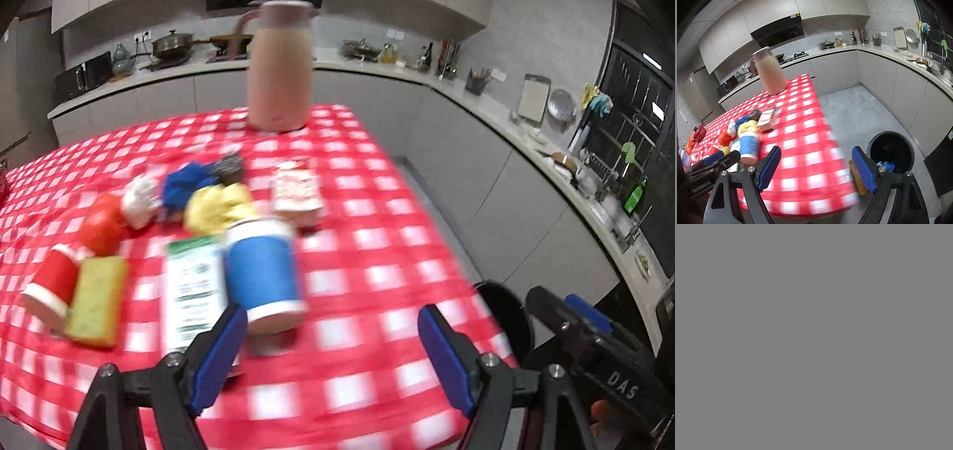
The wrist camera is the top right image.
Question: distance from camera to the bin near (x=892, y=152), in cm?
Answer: Approximately 46.0 centimeters

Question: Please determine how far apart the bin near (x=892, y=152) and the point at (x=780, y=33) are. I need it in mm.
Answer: Approximately 2313 millimeters

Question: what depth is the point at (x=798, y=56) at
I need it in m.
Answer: Approximately 1.621 meters

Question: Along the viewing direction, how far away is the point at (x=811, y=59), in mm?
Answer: Approximately 1518 millimeters

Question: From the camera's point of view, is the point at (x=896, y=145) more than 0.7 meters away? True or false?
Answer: False

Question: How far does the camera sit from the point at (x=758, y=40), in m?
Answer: Approximately 1.358 meters

